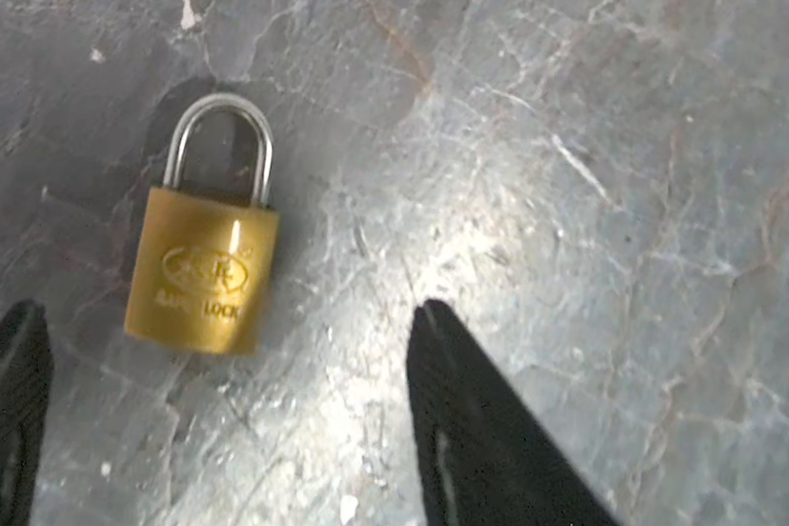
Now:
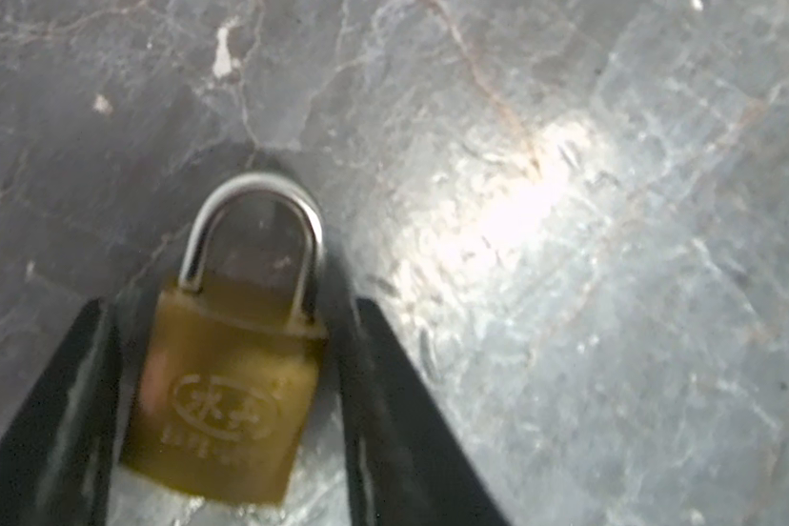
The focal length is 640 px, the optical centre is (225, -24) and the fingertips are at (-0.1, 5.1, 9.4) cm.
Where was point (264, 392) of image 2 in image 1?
[235, 256]
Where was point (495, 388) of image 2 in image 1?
[413, 259]
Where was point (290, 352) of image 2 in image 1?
[253, 227]
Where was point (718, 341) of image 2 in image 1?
[575, 208]
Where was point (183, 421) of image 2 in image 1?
[172, 285]
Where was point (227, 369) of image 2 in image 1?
[205, 241]
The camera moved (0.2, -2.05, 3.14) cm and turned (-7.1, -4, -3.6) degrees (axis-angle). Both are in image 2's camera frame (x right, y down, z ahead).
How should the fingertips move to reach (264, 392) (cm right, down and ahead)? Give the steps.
Match in image 1: (235, 256)
Lens distortion: small
Without the rotation = (235, 256) rotated by (7.1, 4, 3.6) degrees = (264, 168)
Shift in y = 168 − 392 = -224 px
Pixels from centre = 168 − (-24) = 192 px
Depth = (focal length × move down − pixels from centre × move ahead) / shift = (640 × (-2.05) − 192 × 3.14) / (-224) = (-1312 − 602.88) / (-224) = -1914.88 / (-224) = 8.5 cm
Right of the camera ≈ 0.5 cm
Down from the camera ≈ 5.2 cm
Offset = (right, down, depth) − fingertips = (0.5, 5.2, 8.5) − (-0.1, 5.1, 9.4) = (0.6, 0.1, -0.9) cm
Would closing now pinch that exact spot? yes
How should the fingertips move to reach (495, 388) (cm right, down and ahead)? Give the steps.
Match in image 1: (413, 259)
Lens distortion: small
Without the rotation = (413, 259) rotated by (7.1, 4, 3.6) degrees = (437, 186)
Shift in y = 186 − 388 = -202 px
Pixels from centre = 186 − (-24) = 210 px
Depth = (focal length × move down − pixels from centre × move ahead) / shift = (640 × (-2.05) − 210 × 3.14) / (-202) = (-1312 − 659.4) / (-202) = -1971.4 / (-202) = 9.8 cm
Right of the camera ≈ 4.1 cm
Down from the camera ≈ 5.9 cm
Offset = (right, down, depth) − fingertips = (4.1, 5.9, 9.8) − (-0.1, 5.1, 9.4) = (4.2, 0.8, 0.4) cm
Would closing now pinch that exact spot? maybe
